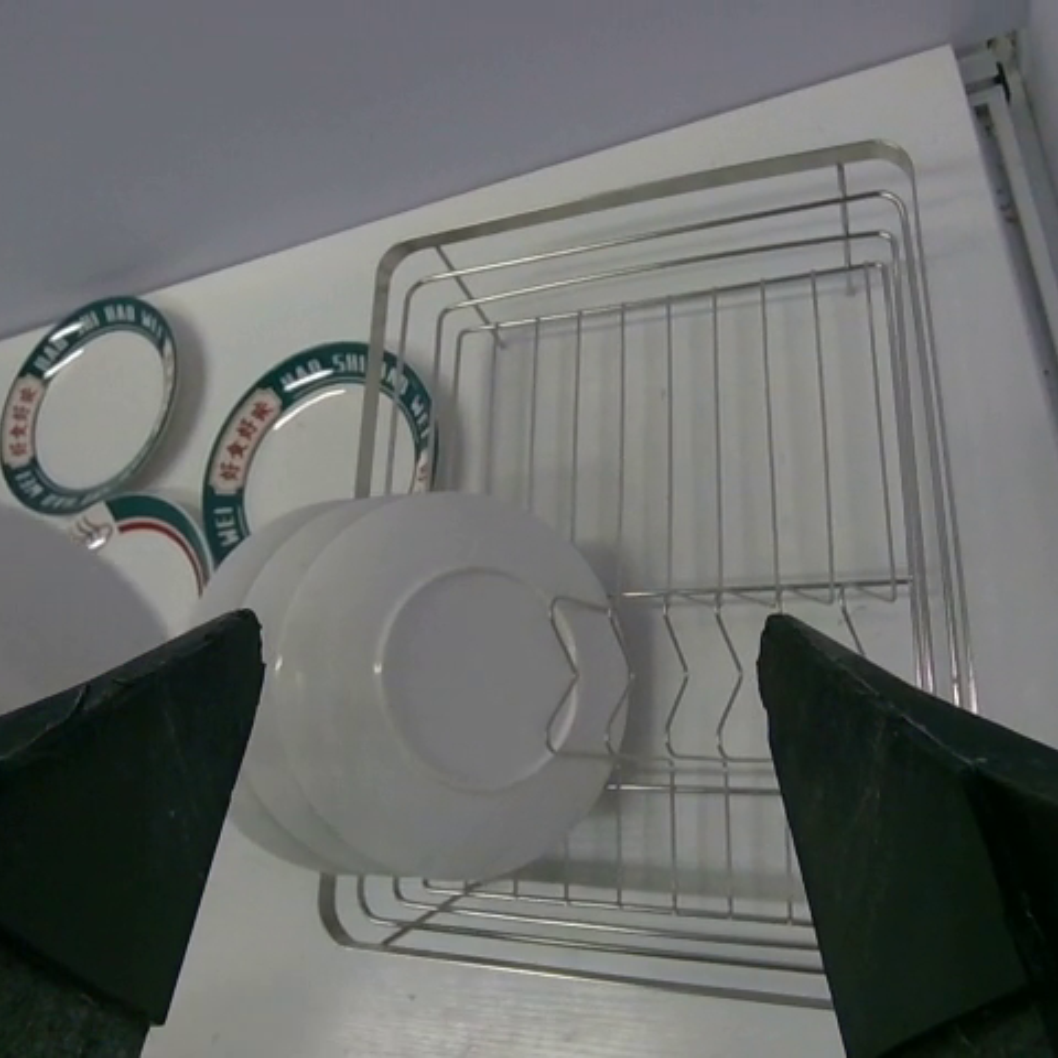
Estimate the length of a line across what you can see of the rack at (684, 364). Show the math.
True span ≈ 47.3 cm
Edge pixels: (630, 981), (703, 173)
Span in pixels = √((703 − 630)² + (981 − 173)²) = 811 px
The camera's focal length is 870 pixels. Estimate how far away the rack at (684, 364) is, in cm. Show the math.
Depth = focal length × true span ÷ span in pixels = 870 × 47.3 ÷ 811 = 50.7 cm
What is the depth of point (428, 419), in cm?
59.5
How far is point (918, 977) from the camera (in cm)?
8.7
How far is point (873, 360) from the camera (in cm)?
50.2
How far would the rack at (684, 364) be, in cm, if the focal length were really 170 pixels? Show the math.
Depth = focal length × true span ÷ span in pixels = 170 × 47.3 ÷ 811 = 9.9 cm
